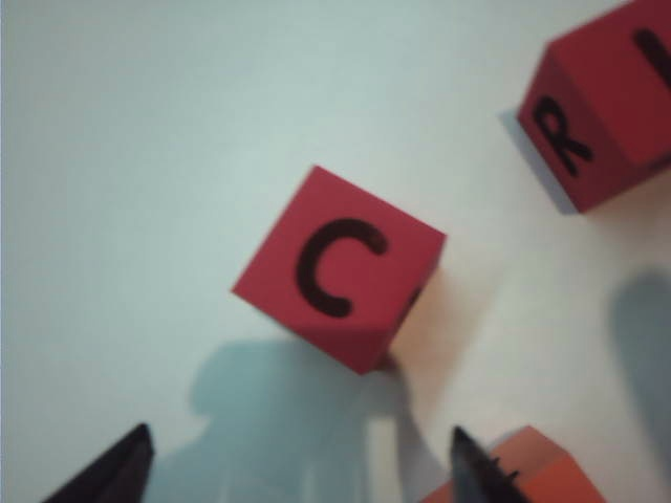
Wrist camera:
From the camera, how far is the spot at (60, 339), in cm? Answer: Close to 21.4 cm.
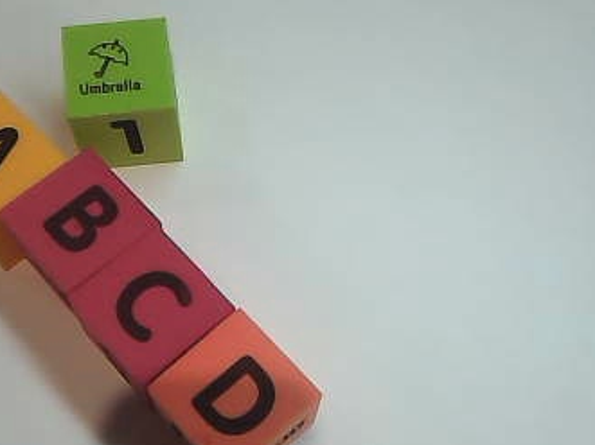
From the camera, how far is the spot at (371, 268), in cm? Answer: Close to 40.2 cm.
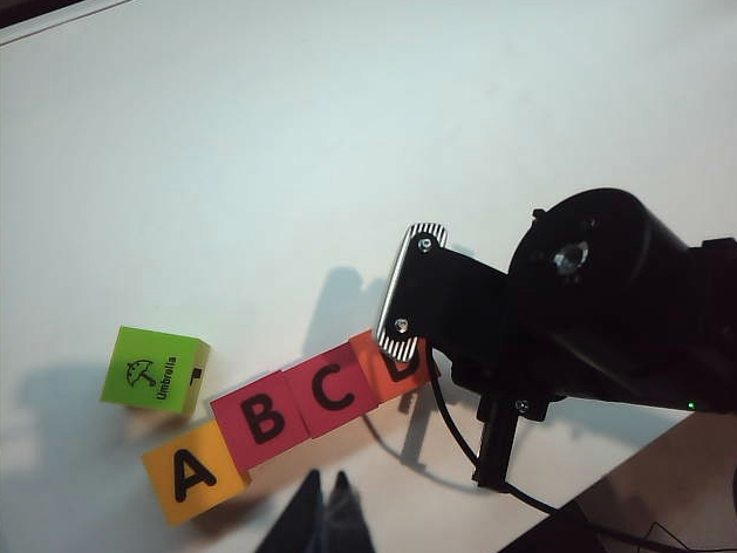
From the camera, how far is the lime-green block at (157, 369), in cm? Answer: Close to 35.8 cm.
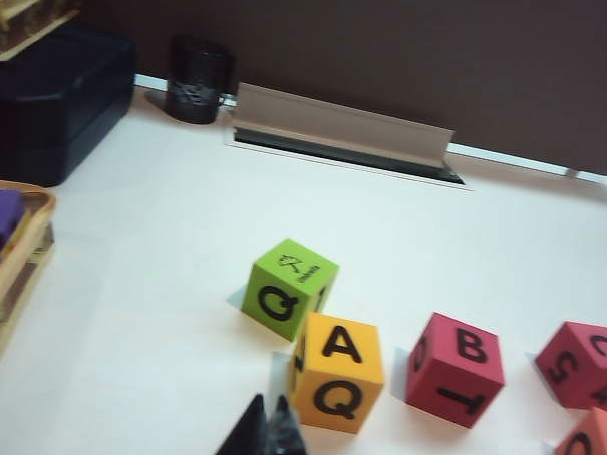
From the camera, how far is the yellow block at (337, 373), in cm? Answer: Close to 27.1 cm.
